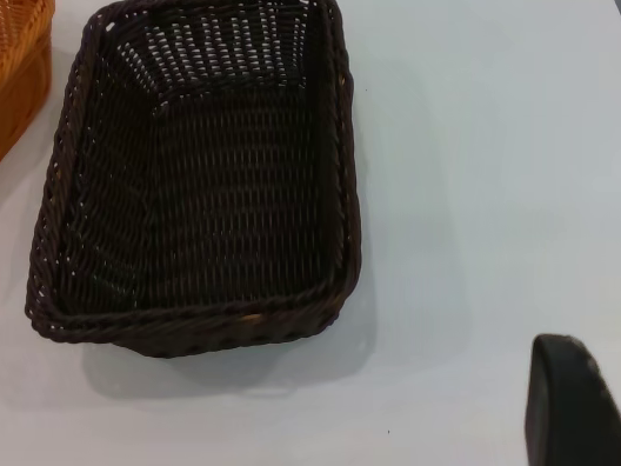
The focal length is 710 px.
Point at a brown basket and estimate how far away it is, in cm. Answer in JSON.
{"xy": [18, 42], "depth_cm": 58.4}
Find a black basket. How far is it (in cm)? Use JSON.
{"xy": [198, 172], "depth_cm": 59.3}
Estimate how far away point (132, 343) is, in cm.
43.9
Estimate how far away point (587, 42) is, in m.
0.68
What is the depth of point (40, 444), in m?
0.47
